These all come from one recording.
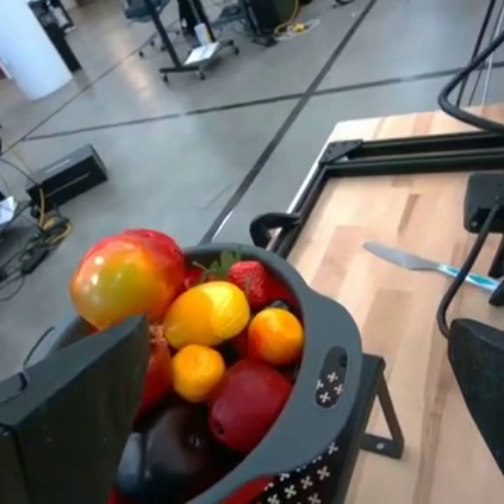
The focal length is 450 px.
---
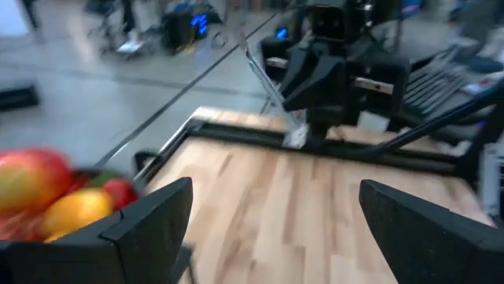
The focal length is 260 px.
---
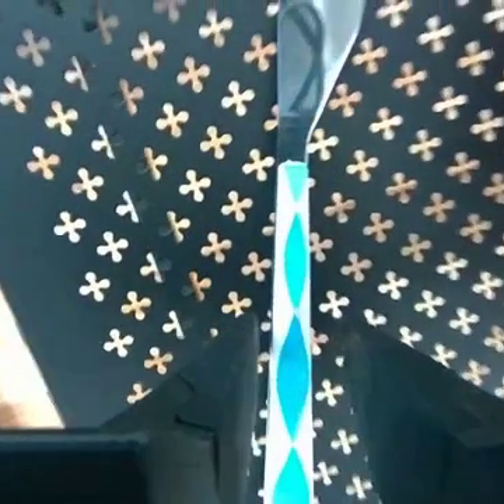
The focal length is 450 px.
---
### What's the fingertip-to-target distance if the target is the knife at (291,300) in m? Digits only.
0.009

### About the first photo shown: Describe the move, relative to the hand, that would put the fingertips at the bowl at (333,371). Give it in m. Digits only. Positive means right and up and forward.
(0.026, -0.074, 0.094)

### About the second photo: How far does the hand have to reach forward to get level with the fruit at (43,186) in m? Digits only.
0.083

